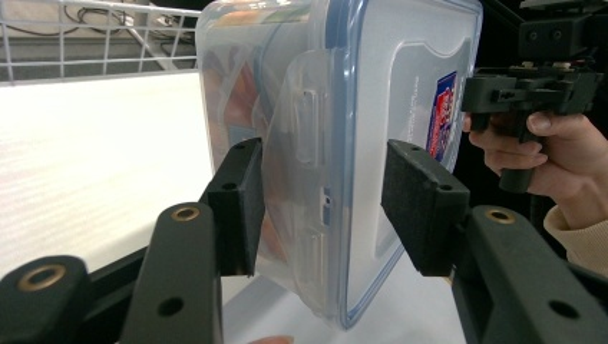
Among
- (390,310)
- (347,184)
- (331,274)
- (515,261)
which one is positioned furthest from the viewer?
(390,310)

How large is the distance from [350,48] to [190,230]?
2.72 inches

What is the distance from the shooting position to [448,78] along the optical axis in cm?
21.0

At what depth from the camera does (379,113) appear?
13.4cm

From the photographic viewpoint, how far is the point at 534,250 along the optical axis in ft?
0.212

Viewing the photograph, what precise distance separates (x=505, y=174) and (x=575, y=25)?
133 mm

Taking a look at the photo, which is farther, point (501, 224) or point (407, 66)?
point (407, 66)

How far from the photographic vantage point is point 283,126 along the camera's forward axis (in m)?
0.119

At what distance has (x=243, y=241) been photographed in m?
0.086

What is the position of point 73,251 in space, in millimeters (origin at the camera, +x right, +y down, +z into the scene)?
(-229, 80, 308)

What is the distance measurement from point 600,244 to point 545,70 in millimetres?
182

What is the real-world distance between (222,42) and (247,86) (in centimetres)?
2.3

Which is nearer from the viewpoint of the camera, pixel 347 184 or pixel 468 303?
pixel 468 303

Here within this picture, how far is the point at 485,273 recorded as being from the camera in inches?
2.54

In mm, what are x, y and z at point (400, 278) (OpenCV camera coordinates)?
(161, 176, 507)

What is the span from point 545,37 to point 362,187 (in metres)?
0.250

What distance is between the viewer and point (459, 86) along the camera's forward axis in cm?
23.6

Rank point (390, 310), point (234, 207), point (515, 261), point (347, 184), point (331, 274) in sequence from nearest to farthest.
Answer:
1. point (515, 261)
2. point (234, 207)
3. point (347, 184)
4. point (331, 274)
5. point (390, 310)

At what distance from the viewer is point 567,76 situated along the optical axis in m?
0.235

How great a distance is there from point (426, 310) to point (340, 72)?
1.642ft

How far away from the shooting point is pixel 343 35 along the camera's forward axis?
0.305ft

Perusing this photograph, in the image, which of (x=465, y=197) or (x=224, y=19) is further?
(x=224, y=19)

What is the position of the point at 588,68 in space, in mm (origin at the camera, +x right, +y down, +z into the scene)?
(236, -85, 255)
